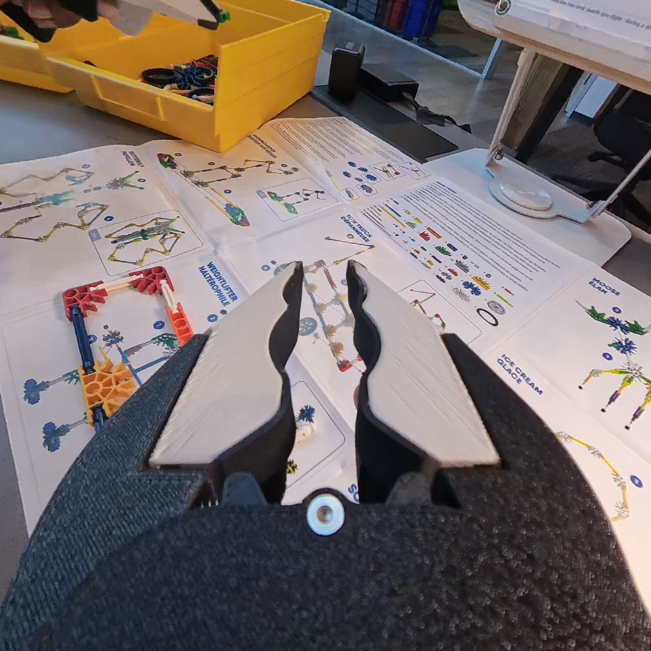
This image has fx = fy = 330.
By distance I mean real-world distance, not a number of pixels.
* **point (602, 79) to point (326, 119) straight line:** 3.64m
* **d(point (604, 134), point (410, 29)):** 3.76m
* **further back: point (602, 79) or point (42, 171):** point (602, 79)
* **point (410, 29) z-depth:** 3.86m
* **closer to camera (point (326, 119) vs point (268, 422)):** point (268, 422)
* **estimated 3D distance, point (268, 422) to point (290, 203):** 0.29m
